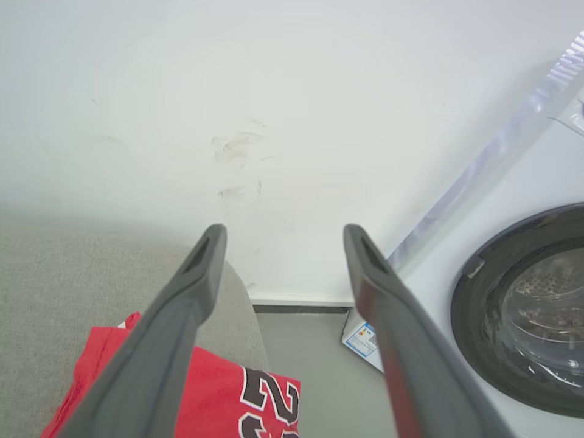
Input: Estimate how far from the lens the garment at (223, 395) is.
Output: 26.6 centimetres.
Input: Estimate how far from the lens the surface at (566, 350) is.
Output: 61.0 centimetres.
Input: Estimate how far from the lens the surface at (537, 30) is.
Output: 47.7 centimetres.
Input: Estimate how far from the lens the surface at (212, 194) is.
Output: 52.8 centimetres.
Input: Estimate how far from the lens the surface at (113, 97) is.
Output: 39.1 centimetres.
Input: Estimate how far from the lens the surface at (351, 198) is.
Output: 62.3 centimetres.
